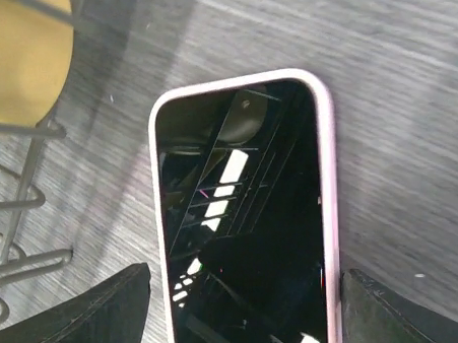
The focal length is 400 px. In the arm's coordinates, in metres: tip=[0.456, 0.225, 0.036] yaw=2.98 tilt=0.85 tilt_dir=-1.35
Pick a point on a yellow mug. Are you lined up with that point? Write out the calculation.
Yellow mug: at (26, 46)
Going straight down, the gripper lands at: (252, 272)
Error right in the image ≈ -0.054 m
Error up in the image ≈ 0.077 m
Image right, in the arm's axes = (cos(yaw), sin(yaw)) = (cos(2.98), sin(2.98)) = (-0.987, 0.161)
Image up, in the arm's axes = (-sin(yaw), cos(yaw)) = (-0.161, -0.987)
Move = error right × image right + error up × image up = -0.054 × (-0.987, 0.161) + 0.077 × (-0.161, -0.987) = (0.041, -0.085) m
New position = tip + move = (0.456, 0.225) + (0.041, -0.085) = (0.497, 0.140) m
Length of the move = √(0.041² + (-0.085)²) = 0.094 m
Lined up (within 0.02 m)? 0.094 ≥ 0.02, so no
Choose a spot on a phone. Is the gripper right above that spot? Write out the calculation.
Phone: at (243, 145)
Going straight down, the gripper lands at: (252, 272)
Error right in the image ≈ -0.004 m
Error up in the image ≈ 0.050 m
Image right, in the arm's axes = (cos(yaw), sin(yaw)) = (cos(2.98), sin(2.98)) = (-0.987, 0.161)
Image up, in the arm's axes = (-sin(yaw), cos(yaw)) = (-0.161, -0.987)
Move = error right × image right + error up × image up = -0.004 × (-0.987, 0.161) + 0.050 × (-0.161, -0.987) = (-0.004, -0.050) m
New position = tip + move = (0.456, 0.225) + (-0.004, -0.050) = (0.452, 0.175) m
Length of the move = √((-0.004)² + (-0.050)²) = 0.050 m
Lined up (within 0.02 m)? 0.050 ≥ 0.02, so no
